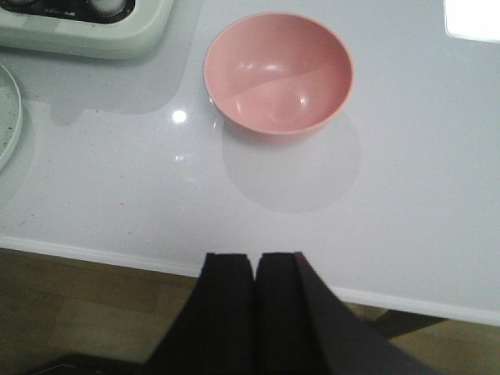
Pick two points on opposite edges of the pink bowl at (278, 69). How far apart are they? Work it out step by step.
True span ≈ 13.2 cm
Edges: (204, 73), (351, 73)
Span in pixels = 351 − 204 = 147 px
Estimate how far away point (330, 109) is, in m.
0.347
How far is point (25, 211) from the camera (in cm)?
34.8
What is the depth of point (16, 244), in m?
0.337
